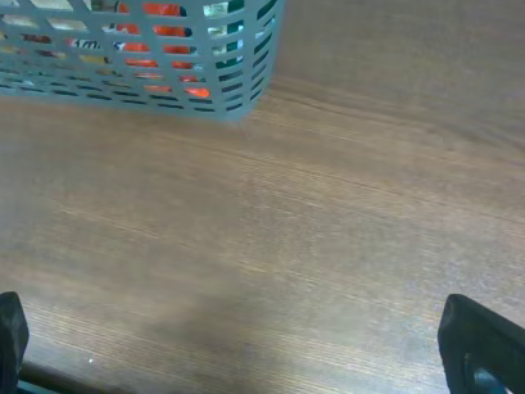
How far off are the gripper fingertips from the basket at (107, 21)? No need to be exact. -> 0.22m.
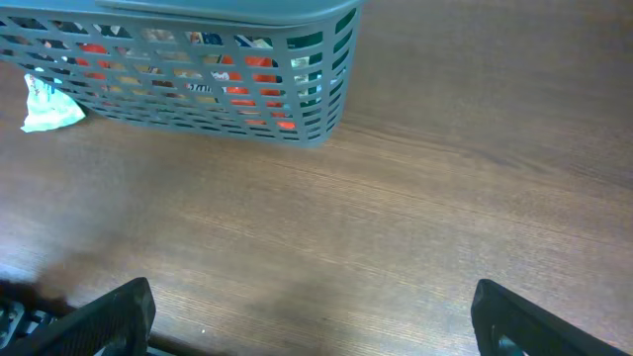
How far off are the gripper fingertips from the basket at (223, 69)? No need to be exact. -> 0.22m.
